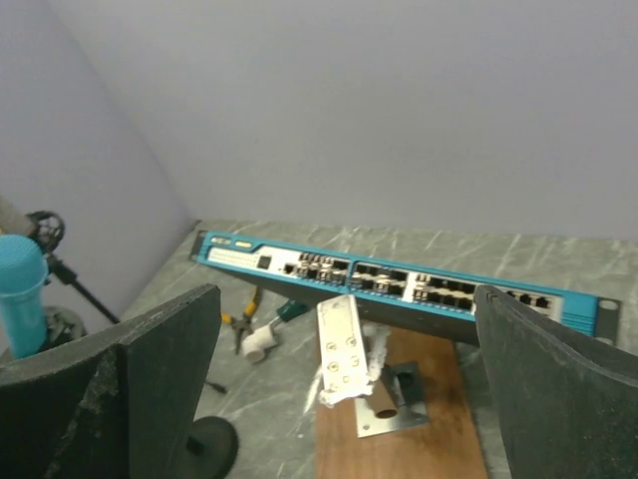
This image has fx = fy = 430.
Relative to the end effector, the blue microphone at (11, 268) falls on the left.
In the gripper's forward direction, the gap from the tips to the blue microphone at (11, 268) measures 125 mm.
